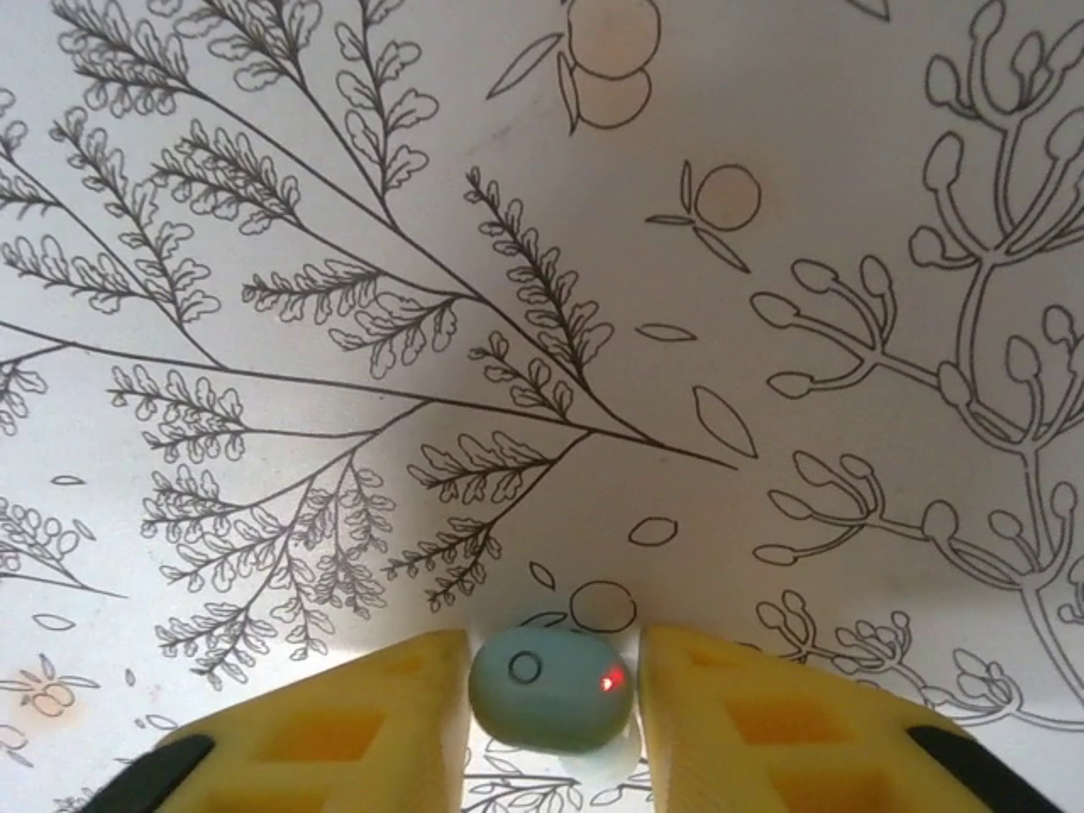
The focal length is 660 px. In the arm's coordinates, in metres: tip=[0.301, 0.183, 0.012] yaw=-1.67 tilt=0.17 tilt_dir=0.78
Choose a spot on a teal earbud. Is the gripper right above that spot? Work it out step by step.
Teal earbud: at (546, 693)
Going straight down, the gripper lands at: (555, 657)
Gap right in the picture ~ 0.000 m
Gap up in the picture ~ 0.001 m
Picture right, in the arm's axes = (cos(yaw), sin(yaw)) = (cos(-1.67), sin(-1.67)) = (-0.099, -0.995)
Picture up, in the arm's axes = (-sin(yaw), cos(yaw)) = (0.995, -0.099)
Move = gap right * picture right + gap up * picture up = 0.000 * (-0.099, -0.995) + 0.001 * (0.995, -0.099) = (0.001, 0.000) m
Target = tip + move = (0.301, 0.183) + (0.001, 0.000) = (0.302, 0.183) m
Length of the move = sqrt(0.001**2 + 0.000**2) = 0.001 m
Lined up (within 0.02 m)? 0.001 < 0.02, so yes
